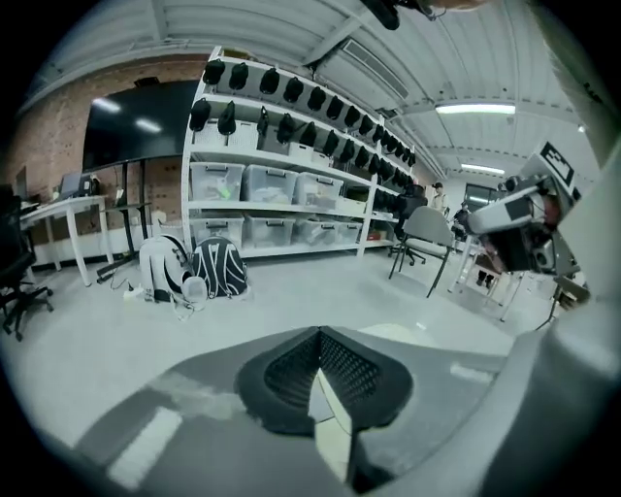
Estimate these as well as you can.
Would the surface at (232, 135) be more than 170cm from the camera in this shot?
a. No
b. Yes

a.

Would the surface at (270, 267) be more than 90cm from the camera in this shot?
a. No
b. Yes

b.

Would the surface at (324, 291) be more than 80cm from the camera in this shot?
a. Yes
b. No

a.

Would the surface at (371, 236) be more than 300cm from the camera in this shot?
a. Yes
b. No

b.

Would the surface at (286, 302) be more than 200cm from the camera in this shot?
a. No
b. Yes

a.

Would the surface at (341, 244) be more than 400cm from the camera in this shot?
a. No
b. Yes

a.

